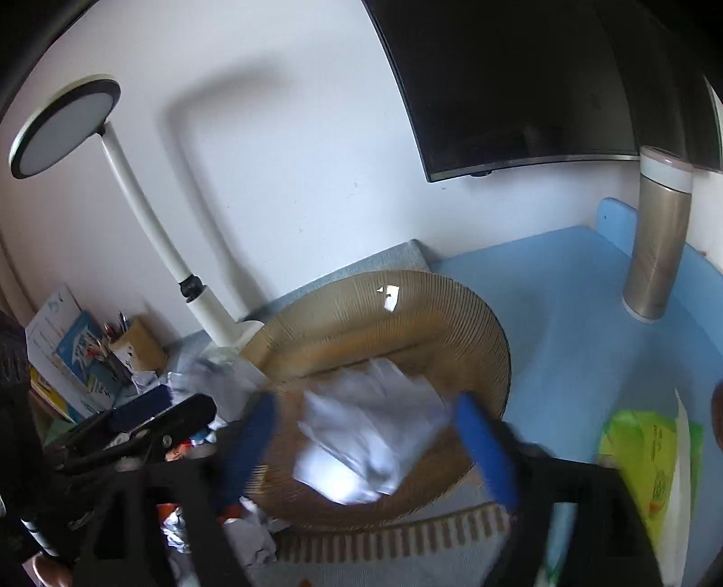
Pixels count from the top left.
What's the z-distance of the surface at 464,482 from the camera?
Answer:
7.5 in
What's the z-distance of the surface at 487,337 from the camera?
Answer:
9.0 in
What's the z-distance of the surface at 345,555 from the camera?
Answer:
6.7 in
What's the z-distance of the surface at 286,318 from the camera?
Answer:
13.5 in
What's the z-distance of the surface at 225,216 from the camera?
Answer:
14.6 in
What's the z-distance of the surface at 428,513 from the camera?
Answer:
7.1 in
